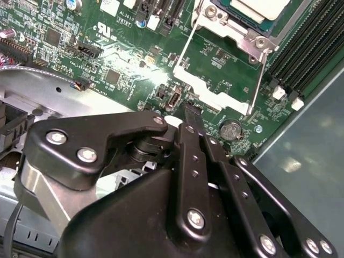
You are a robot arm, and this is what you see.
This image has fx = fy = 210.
Q: Tell me how far into the scene the spot at pixel [41, 27] sits, measured from the camera.
A: Estimated at 17.6 cm.
Q: Tell me how far into the scene the thin silver cpu cover seen at [211, 98] sits, measured from the camera.
A: Estimated at 14.0 cm.
Q: Tell me how far into the scene the round silver coin battery seen at [230, 130] sits, measured from the camera.
A: Estimated at 20.6 cm.
Q: Tell me how far into the scene the spot at pixel [169, 86] sits, measured from the camera.
A: Estimated at 19.4 cm.
Q: Tell me how far into the scene the spot at pixel [65, 177] sits, measured from the camera.
A: Estimated at 6.8 cm.
Q: Tell me how far into the scene the spot at pixel [185, 145] sits, measured from the camera.
A: Estimated at 10.3 cm.
Q: How far back from the lens is the spot at pixel [37, 160]?
A: It's about 6.8 cm away.
